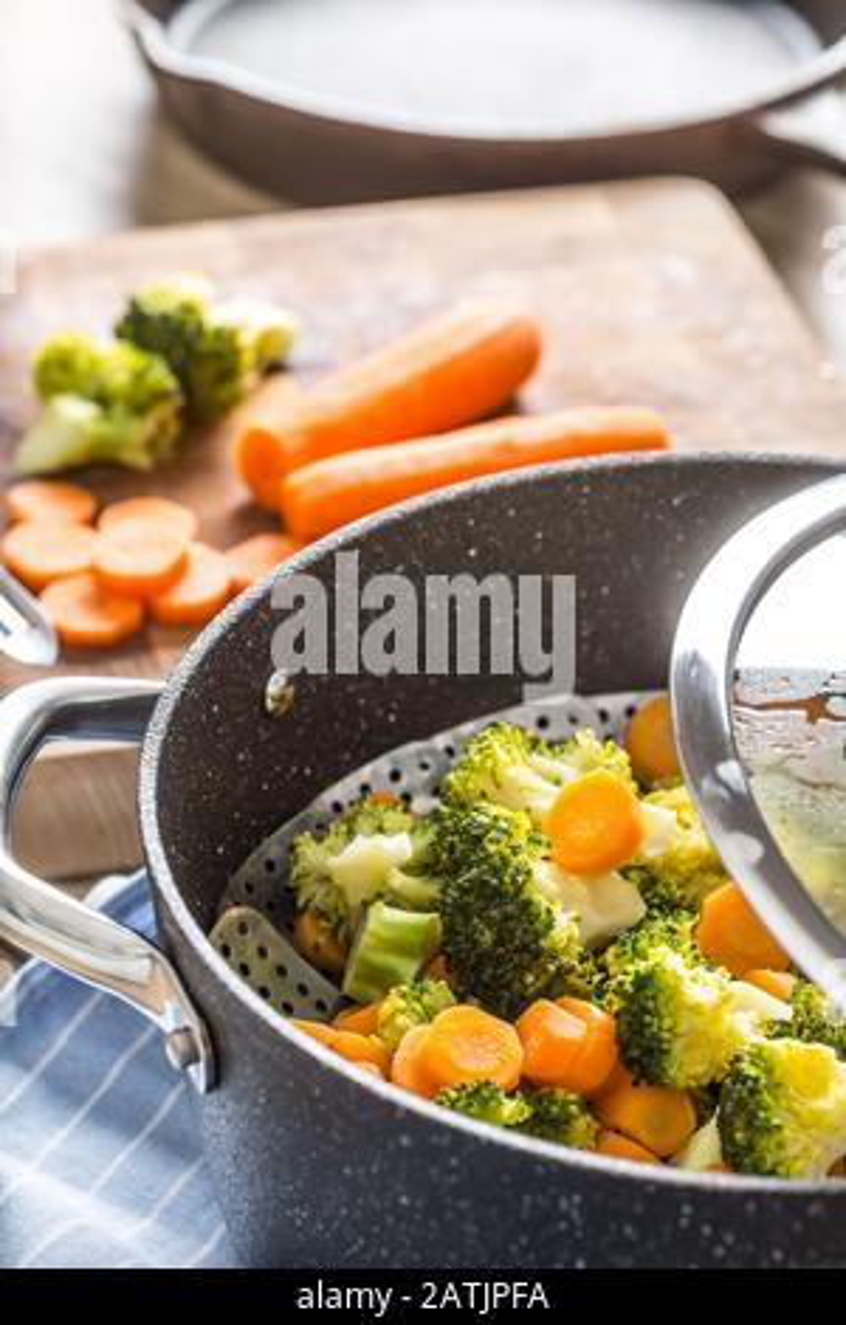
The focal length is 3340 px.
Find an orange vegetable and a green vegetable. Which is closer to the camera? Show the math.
Orange vegetable: at (455, 463), depth ≈ 112.9 cm
Green vegetable: at (503, 914), depth ≈ 86.1 cm
Comparison: 86.1 < 112.9
Answer: green vegetable
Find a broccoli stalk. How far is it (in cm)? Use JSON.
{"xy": [100, 407], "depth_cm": 115.1}
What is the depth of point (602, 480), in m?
0.939
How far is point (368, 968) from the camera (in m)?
0.888
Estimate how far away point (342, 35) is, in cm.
137.6
